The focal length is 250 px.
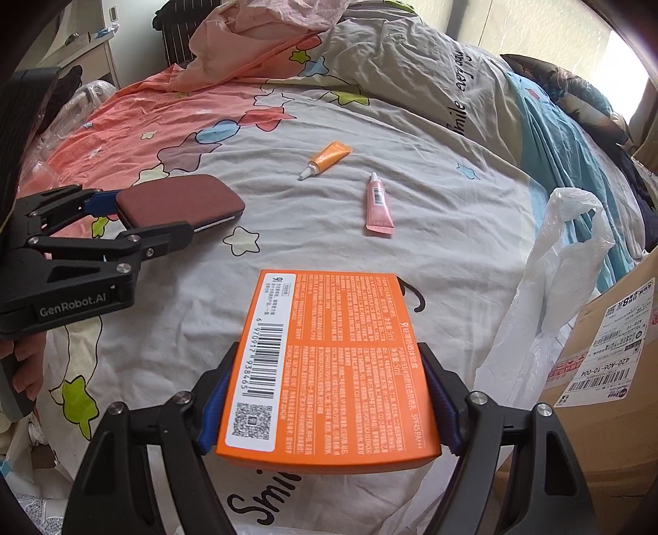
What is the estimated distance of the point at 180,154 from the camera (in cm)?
25.1

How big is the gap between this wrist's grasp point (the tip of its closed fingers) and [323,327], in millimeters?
28

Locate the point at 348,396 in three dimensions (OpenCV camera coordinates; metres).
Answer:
(0.007, 0.041, 0.083)

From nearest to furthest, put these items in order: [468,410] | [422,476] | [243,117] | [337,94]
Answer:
[468,410] → [422,476] → [243,117] → [337,94]

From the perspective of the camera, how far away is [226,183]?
22.6 cm

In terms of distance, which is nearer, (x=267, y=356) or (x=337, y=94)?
(x=267, y=356)

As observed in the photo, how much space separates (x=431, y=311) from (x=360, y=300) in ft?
0.283

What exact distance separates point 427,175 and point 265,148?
0.186 metres

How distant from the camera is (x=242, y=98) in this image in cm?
32.8

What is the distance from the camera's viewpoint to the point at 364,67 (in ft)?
0.985

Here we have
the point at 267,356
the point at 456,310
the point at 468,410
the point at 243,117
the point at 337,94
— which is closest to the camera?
the point at 468,410

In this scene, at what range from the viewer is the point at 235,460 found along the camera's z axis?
0.210 feet

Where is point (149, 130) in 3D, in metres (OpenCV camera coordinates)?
(-0.300, -0.251, 0.282)

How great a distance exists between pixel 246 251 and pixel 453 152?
30.3 centimetres

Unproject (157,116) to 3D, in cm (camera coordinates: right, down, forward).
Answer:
(-30.7, -29.4, 29.8)

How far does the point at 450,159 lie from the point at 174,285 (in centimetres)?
34.6

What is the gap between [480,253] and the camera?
8.13 inches

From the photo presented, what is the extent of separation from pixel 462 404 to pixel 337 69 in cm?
47.2

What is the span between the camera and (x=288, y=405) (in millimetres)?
79

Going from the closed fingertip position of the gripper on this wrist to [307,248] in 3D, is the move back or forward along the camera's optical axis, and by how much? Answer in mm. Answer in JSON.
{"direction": "forward", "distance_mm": 67}

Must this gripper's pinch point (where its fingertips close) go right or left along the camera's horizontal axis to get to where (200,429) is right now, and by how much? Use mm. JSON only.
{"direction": "left", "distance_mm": 43}

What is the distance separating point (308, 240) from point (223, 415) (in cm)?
15.0

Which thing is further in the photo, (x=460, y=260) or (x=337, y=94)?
(x=337, y=94)

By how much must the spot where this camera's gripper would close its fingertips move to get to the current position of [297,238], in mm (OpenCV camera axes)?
(-27, -71, 71)

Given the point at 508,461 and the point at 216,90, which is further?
the point at 216,90

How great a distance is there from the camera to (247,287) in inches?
6.94

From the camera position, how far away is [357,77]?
0.311 meters
